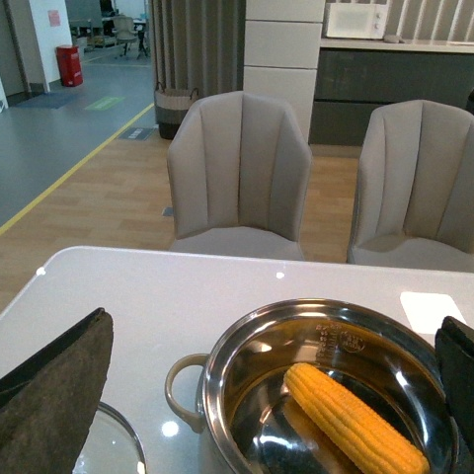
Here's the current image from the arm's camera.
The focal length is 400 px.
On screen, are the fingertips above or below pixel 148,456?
Above.
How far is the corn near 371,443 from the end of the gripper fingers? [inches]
13.1 inches.
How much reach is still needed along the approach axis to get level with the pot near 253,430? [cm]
18.3 centimeters.
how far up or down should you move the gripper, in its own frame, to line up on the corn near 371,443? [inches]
Down by 10.8 inches.
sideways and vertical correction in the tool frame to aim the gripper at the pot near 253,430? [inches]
Right by 0.4 inches / down by 12.2 inches.
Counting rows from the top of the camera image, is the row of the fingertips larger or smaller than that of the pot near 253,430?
Smaller.
